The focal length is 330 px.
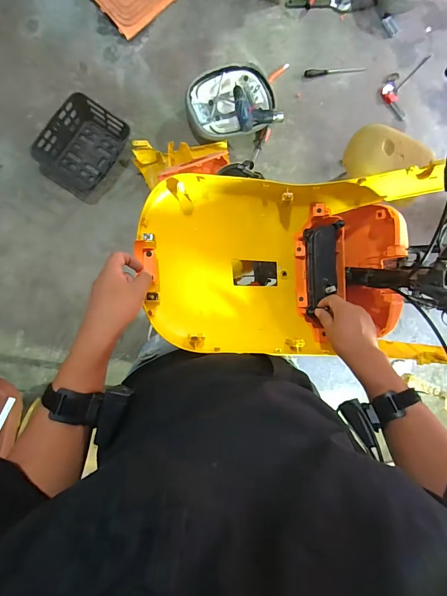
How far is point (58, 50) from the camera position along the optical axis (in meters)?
1.340

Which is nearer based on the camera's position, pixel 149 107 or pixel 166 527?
pixel 166 527

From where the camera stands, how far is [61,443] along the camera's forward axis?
15.02 inches

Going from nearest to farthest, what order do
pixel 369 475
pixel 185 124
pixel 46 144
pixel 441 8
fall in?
pixel 369 475 < pixel 46 144 < pixel 185 124 < pixel 441 8

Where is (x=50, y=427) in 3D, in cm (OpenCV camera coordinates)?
(-19.8, 14.9, 38.0)

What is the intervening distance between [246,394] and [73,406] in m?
0.213

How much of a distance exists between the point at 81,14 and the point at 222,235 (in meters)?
1.405

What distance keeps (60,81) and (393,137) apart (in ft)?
4.328

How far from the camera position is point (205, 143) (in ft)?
4.595

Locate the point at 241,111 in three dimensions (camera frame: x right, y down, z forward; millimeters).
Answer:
(72, -739, 1314)

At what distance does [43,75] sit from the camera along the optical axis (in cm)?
133.0

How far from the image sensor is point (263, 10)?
1467 millimetres

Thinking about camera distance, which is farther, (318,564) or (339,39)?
(339,39)

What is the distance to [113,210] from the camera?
137.7 centimetres

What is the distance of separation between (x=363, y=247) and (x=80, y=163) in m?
1.186

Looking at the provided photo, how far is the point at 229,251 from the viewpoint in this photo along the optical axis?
61.1cm

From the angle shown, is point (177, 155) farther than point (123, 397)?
Yes

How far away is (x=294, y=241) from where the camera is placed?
66.8cm

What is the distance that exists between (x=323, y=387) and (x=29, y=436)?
127.9 cm

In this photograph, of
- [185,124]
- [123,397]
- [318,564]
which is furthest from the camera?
[185,124]

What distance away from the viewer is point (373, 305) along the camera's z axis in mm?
695

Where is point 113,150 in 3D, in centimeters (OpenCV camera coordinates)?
(-43.6, -58.4, 131.8)
